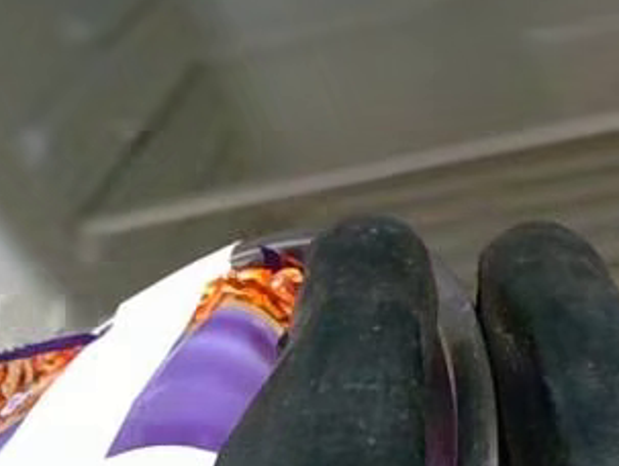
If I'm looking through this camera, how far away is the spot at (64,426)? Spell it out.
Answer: one hundred thirty-eight millimetres
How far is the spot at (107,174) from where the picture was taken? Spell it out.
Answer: four hundred seventy millimetres
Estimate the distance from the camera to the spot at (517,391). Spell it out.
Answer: seventy-three millimetres
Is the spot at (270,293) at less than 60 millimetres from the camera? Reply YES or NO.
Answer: NO
